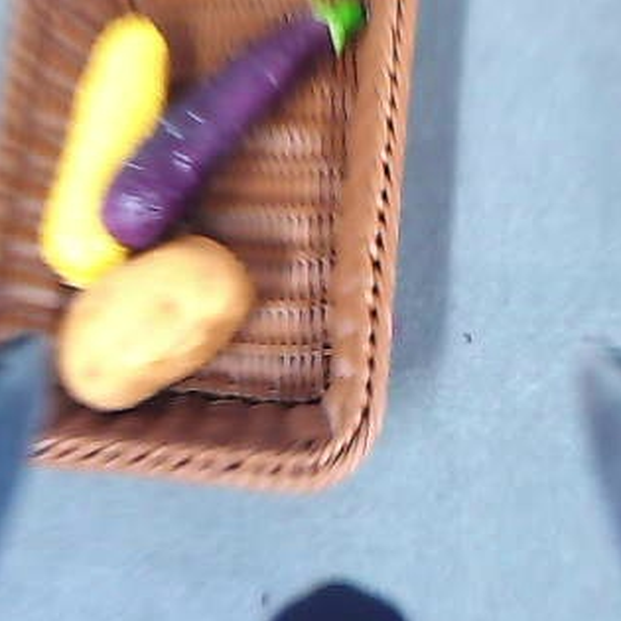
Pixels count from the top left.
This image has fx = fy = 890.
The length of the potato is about 9cm.
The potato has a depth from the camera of 37cm.
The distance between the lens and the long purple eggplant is 38cm.
